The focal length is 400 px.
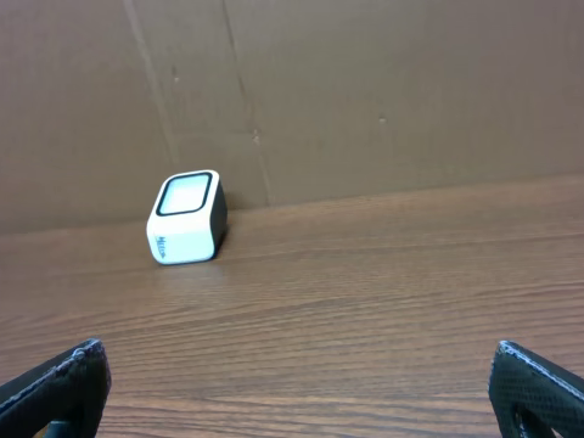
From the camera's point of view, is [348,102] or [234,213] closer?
[348,102]

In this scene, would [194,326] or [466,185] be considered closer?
[194,326]

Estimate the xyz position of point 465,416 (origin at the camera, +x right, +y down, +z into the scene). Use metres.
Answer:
(0.118, 0.134, 0.265)

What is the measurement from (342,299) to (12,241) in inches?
26.04

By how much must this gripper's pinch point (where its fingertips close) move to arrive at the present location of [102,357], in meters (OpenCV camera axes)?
(-0.046, -0.001, 0.000)

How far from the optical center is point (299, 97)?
573mm

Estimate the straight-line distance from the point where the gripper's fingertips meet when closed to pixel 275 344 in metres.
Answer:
0.280

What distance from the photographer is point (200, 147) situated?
0.635 metres

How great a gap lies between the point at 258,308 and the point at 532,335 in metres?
0.251

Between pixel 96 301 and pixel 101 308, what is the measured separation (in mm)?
22

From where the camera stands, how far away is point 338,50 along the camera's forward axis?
535 mm

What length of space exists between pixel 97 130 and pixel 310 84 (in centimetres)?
36.2

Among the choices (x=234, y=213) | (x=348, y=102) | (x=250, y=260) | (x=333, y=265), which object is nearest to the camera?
(x=333, y=265)

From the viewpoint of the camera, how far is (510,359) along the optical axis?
0.085 metres

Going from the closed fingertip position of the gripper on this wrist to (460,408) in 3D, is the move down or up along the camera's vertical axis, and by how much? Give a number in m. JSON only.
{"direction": "down", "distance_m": 0.097}

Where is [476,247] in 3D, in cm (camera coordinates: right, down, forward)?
(20.6, 3.2, 43.8)

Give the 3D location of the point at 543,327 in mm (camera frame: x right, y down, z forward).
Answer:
(207, 90, 320)

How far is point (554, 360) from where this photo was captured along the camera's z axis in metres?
0.290

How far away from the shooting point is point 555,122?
527 millimetres

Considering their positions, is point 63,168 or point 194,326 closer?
point 194,326

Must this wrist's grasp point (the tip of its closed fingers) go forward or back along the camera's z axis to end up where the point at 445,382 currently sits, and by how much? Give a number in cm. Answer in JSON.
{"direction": "forward", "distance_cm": 19.7}

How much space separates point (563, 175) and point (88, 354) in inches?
25.23

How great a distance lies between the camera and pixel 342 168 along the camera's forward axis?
0.610 metres

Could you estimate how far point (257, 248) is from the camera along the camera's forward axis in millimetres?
532

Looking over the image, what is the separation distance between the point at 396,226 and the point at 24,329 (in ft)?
1.537

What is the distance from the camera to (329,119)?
22.82 inches

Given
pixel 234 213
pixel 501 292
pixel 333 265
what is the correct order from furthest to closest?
pixel 234 213 > pixel 333 265 > pixel 501 292
